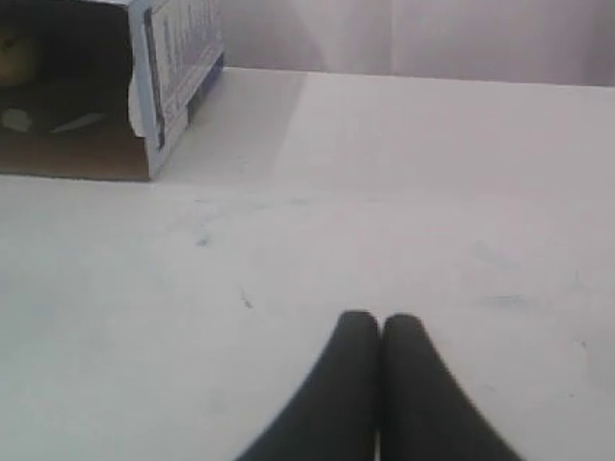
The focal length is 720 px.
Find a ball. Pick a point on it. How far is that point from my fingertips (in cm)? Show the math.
Where the fingertips would meet: at (377, 360), depth ≈ 12.0 cm
Ball: at (2, 54), depth ≈ 65.2 cm
Ahead = object depth − fingertip depth = 65.2 − 12.0 = 53.2 cm
Right of the fingertips ≈ -33.9 cm
Down from the fingertips ≈ -13.5 cm
Distance = √(ahead² + right² + down²) = √(53.2² + (-33.9)² + (-13.5)²) = 64.5 cm
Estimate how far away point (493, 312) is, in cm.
42.4
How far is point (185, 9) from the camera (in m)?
0.591
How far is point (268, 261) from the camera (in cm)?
45.8
